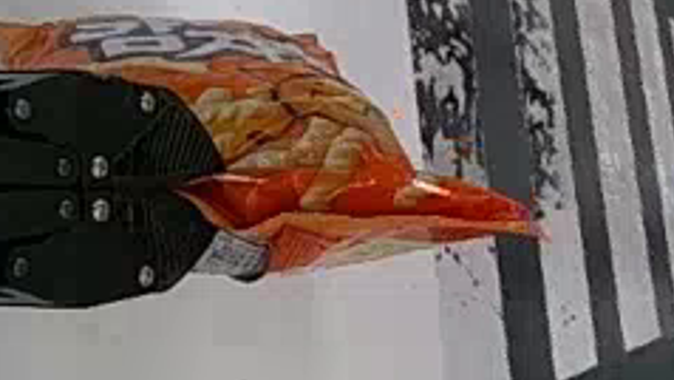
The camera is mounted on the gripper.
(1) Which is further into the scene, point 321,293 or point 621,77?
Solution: point 621,77
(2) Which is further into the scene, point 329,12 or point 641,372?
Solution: point 641,372
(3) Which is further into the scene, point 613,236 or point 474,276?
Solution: point 613,236
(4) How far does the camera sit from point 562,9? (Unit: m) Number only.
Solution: 2.8
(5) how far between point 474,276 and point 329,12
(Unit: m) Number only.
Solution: 1.5
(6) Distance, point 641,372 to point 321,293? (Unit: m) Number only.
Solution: 2.9
